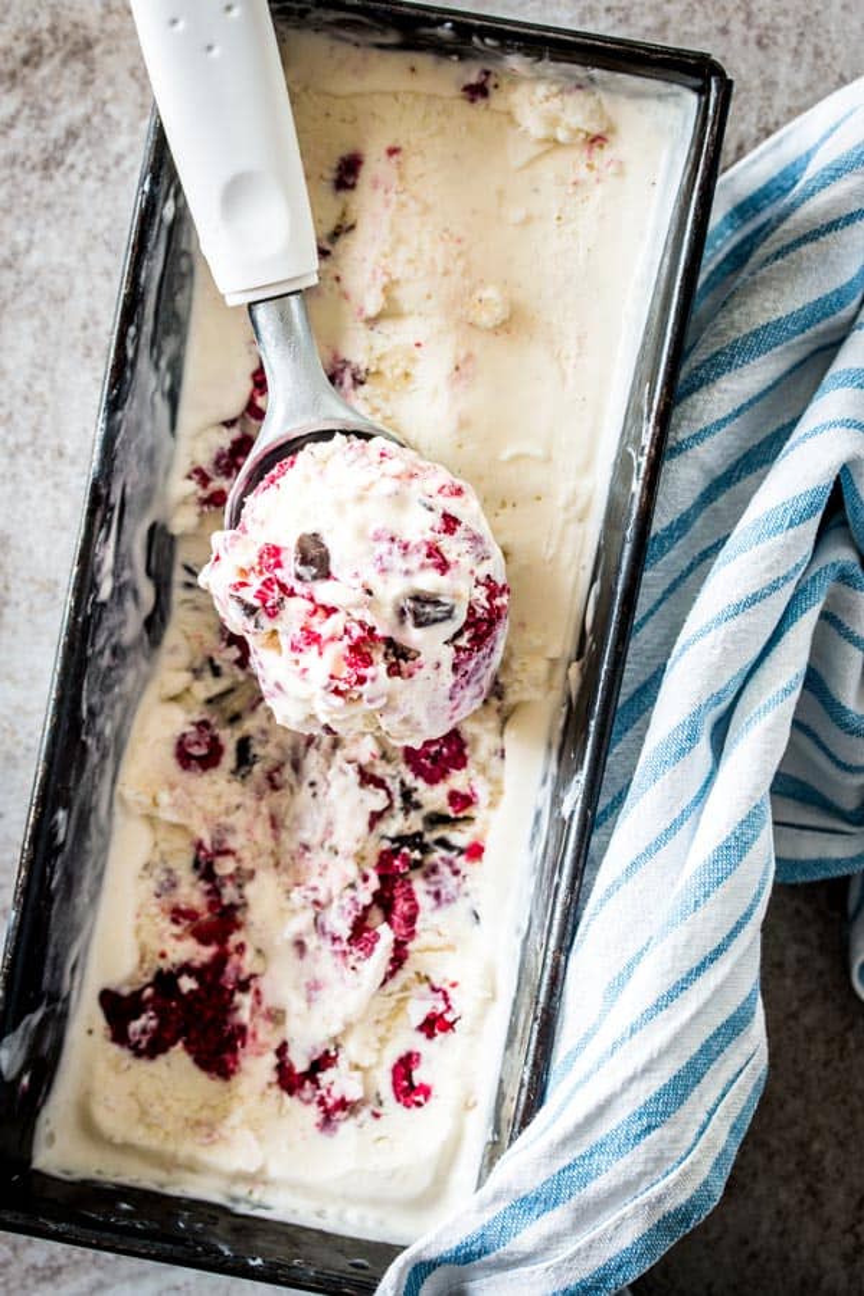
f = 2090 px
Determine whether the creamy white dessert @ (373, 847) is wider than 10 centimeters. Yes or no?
No

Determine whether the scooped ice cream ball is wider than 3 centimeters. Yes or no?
Yes

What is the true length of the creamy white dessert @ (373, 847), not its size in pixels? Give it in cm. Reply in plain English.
It comes to about 25.1 centimeters.

